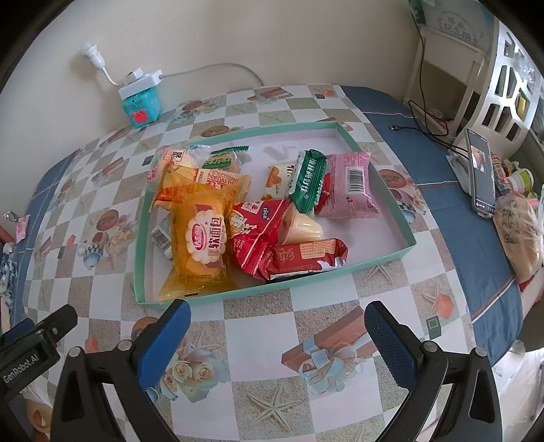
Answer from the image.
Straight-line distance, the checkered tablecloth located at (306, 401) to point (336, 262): 13 cm.
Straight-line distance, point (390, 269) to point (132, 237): 32 cm.
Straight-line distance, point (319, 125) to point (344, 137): 4 cm.
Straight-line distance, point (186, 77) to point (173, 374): 59 cm.
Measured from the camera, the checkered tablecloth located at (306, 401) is 14 cm away.
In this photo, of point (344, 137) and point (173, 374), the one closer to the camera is point (173, 374).
